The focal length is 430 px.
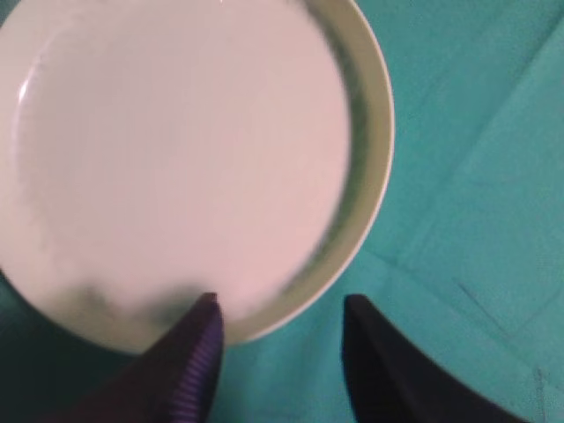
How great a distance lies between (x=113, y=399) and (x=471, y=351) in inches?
7.39

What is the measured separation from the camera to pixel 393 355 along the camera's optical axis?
0.084 m

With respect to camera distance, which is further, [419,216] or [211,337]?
[419,216]

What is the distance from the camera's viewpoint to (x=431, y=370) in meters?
0.079

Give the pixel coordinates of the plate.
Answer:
(177, 150)

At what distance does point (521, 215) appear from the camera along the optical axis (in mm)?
217

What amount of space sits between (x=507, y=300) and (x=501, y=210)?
1.73 inches

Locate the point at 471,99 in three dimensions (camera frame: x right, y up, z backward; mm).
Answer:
(96, 49, -223)

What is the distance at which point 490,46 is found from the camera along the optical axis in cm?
22.5

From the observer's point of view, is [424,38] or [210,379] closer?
[210,379]

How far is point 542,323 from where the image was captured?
0.209 metres

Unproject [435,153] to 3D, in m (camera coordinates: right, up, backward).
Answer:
(0.078, 0.021, -0.222)

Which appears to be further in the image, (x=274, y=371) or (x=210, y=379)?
(x=274, y=371)

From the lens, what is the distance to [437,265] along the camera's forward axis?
0.216 m

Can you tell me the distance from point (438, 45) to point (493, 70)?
3.1 cm

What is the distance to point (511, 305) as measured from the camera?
0.692ft

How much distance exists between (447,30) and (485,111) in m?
0.046

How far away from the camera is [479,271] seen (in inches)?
8.45
